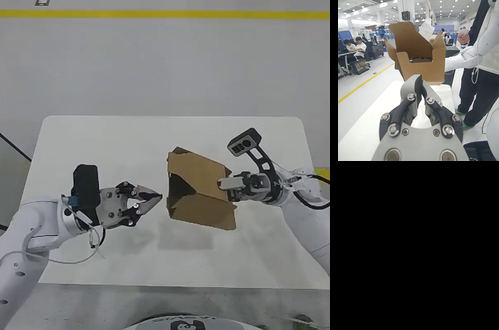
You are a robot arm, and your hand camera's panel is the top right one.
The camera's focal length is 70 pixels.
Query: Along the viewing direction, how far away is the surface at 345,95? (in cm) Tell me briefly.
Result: The surface at 345,95 sits 162 cm from the camera.
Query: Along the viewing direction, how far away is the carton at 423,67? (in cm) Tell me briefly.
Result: The carton at 423,67 sits 14 cm from the camera.
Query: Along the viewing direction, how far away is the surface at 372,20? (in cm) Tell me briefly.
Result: The surface at 372,20 sits 571 cm from the camera.
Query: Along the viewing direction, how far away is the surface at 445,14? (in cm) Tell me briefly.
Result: The surface at 445,14 sits 593 cm from the camera.
